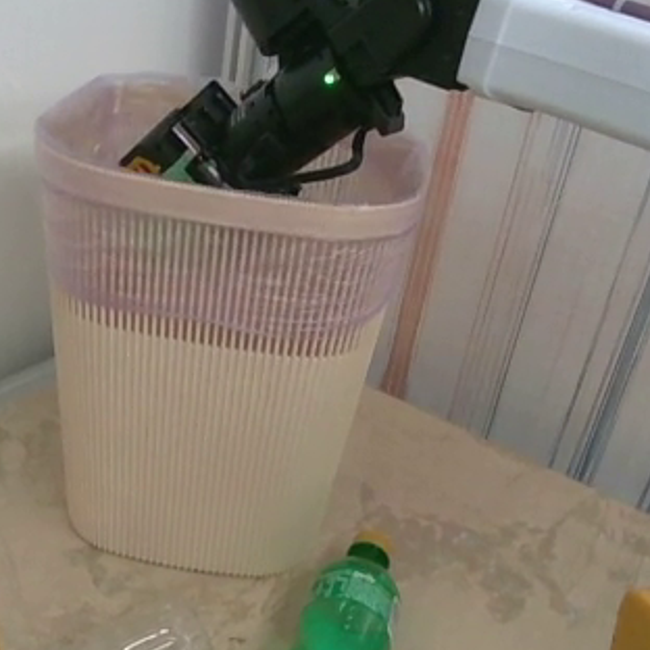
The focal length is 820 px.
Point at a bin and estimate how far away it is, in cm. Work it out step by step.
Position in the image: (207, 405)
Endpoints: (51, 288), (365, 372)
Span in the image = sqrt((365 - 51)^2 + (372 - 288)^2) = 325 px
Real span: about 21.0 cm
Distance from the camera = focal length * real span / span in the image = 820 * 21.0 / 325 = 53.0 cm
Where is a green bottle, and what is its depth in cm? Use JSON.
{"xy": [342, 628], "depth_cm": 50.6}
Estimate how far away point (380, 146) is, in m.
0.62
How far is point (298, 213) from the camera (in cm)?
45.0
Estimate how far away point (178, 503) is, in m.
0.57
